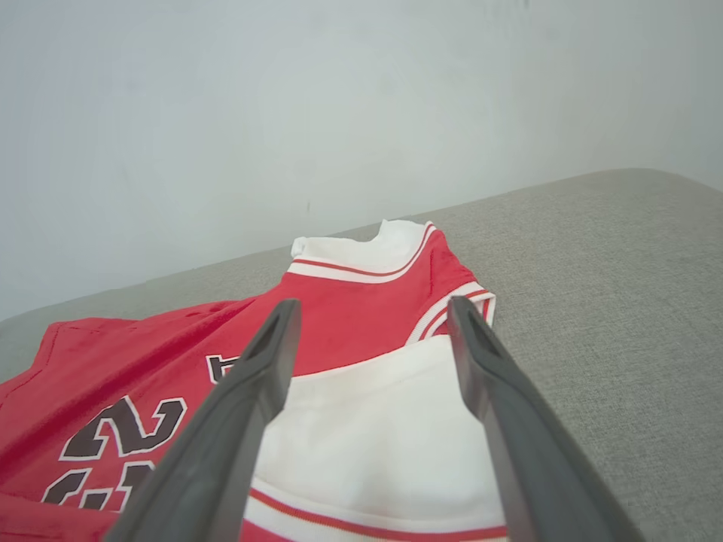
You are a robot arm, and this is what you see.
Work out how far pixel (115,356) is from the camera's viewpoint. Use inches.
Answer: 12.5 inches
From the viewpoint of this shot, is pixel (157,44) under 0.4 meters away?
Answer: no
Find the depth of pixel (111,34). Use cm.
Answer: 55.5 centimeters
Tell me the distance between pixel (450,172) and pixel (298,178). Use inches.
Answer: 9.8 inches
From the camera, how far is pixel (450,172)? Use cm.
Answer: 60.2 centimeters
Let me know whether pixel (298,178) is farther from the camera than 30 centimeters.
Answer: yes
